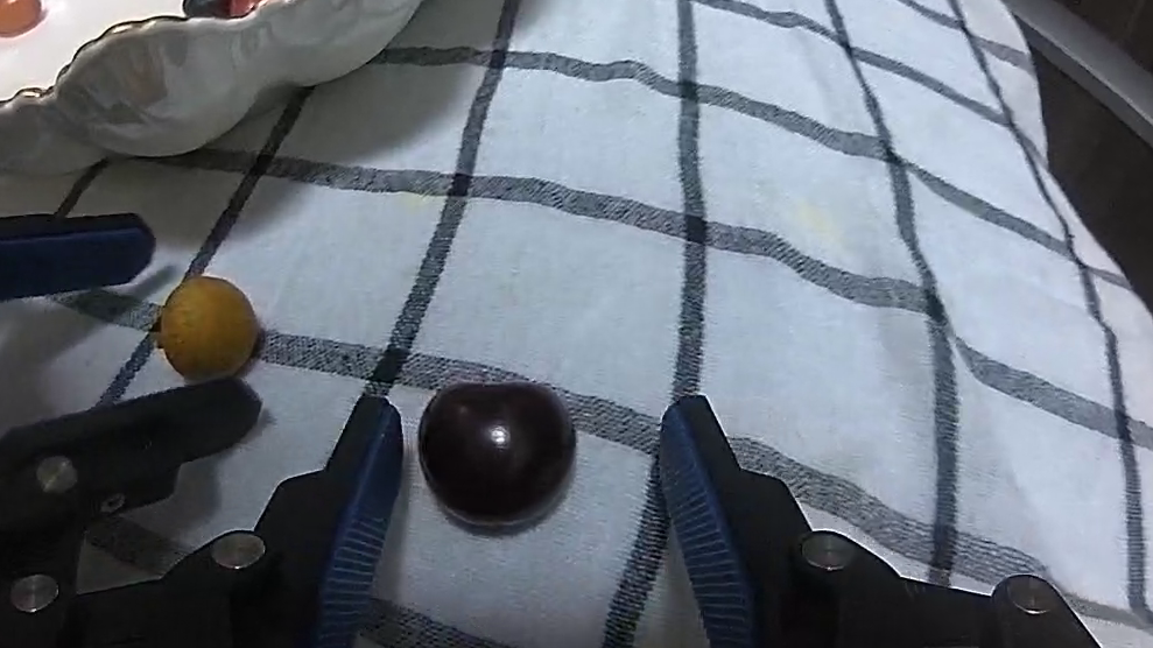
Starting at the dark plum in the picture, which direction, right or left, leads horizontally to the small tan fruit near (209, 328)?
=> left
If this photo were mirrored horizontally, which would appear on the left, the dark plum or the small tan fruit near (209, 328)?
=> the dark plum
